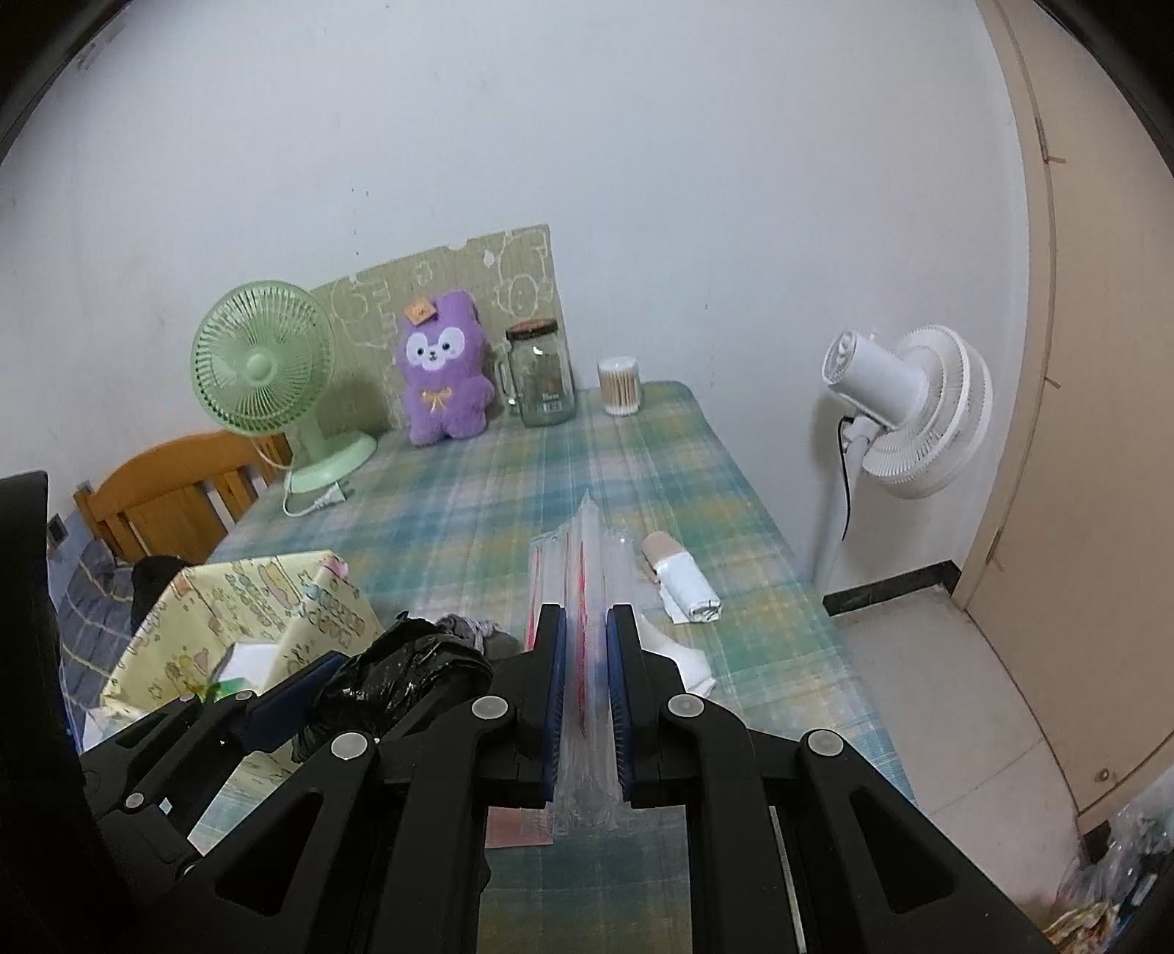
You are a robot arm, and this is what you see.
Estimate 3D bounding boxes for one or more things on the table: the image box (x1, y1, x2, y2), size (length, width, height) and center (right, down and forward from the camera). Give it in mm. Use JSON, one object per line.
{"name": "white tissue roll", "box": [654, 550, 721, 622], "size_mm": [55, 27, 19], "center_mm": [71, 80, 310]}

